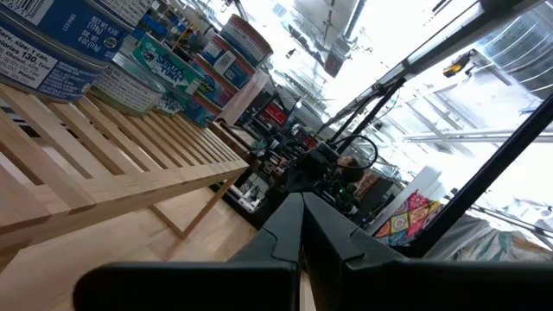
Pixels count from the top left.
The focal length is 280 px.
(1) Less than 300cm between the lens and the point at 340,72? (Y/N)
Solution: N
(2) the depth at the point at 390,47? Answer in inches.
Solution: Estimated at 153.6in.
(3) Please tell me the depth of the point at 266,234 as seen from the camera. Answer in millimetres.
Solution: Depth: 70mm.
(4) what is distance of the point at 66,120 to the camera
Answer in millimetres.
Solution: Looks like 170mm.
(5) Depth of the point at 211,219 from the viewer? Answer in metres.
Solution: Its depth is about 0.618m.
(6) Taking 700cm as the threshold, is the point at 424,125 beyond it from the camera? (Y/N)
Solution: N
